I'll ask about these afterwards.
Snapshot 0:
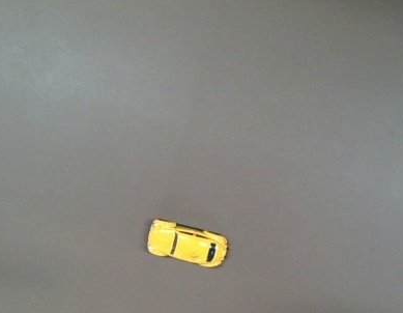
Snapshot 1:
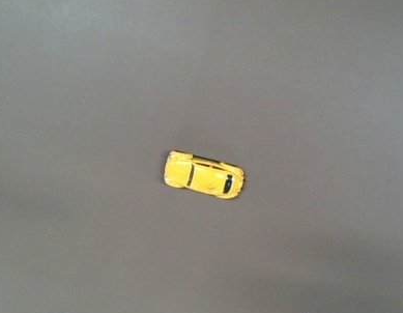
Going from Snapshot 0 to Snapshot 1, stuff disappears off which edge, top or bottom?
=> top
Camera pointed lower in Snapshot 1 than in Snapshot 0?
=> yes
